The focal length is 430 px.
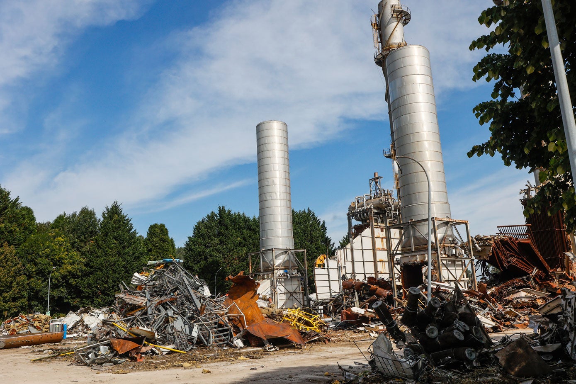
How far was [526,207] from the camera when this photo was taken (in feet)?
26.1

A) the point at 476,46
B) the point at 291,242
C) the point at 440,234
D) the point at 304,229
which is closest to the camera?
the point at 476,46

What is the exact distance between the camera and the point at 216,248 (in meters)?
55.1

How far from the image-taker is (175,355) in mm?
15945

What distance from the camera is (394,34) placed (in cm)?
3744

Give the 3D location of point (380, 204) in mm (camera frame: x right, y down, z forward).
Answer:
(9887, 1346, 45688)

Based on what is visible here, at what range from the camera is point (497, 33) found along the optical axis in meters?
7.69

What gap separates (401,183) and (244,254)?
33.7 m

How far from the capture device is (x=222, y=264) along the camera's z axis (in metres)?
54.3

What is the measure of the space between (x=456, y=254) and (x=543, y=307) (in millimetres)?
13625

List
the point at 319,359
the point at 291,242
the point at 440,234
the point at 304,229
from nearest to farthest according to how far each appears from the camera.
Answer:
the point at 319,359 → the point at 440,234 → the point at 291,242 → the point at 304,229

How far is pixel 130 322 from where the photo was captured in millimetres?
17719

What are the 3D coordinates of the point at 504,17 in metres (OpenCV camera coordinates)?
(3.69, -2.98, 7.33)

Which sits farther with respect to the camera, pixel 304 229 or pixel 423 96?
pixel 304 229

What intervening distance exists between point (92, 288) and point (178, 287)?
101ft

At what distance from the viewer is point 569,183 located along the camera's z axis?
7945 mm

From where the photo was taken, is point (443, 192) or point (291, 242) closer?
point (443, 192)

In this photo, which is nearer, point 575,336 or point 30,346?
point 575,336

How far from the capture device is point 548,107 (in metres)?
6.89

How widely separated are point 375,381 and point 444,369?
1.48 m

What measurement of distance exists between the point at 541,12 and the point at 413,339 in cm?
700

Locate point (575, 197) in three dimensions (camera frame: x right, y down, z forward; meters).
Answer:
(4.48, 0.08, 6.69)

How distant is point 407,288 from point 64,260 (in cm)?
4181
